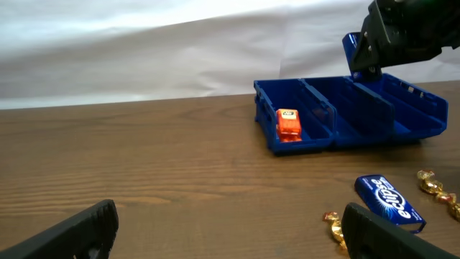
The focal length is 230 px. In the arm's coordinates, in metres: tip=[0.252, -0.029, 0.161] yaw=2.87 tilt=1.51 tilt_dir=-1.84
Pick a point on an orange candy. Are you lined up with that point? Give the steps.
Orange candy: at (288, 126)
Going straight down, the gripper lands: below the picture
Offset right in the picture ≈ 0.091 m
Offset up in the picture ≈ 0.292 m
Picture right, in the arm's axes = (cos(yaw), sin(yaw)) = (cos(2.87), sin(2.87)) = (-0.963, 0.268)
Picture up, in the arm's axes = (-sin(yaw), cos(yaw)) = (-0.268, -0.963)
Move = offset right * picture right + offset up * picture up = 0.091 * (-0.963, 0.268) + 0.292 * (-0.268, -0.963) = (-0.166, -0.257) m
Target = tip + move = (0.252, -0.029) + (-0.166, -0.257) = (0.086, -0.286) m
Distance to move = sqrt((-0.166)^2 + (-0.257)^2) = 0.306 m
Lined up (within 0.02 m)? 0.306 >= 0.02, so no
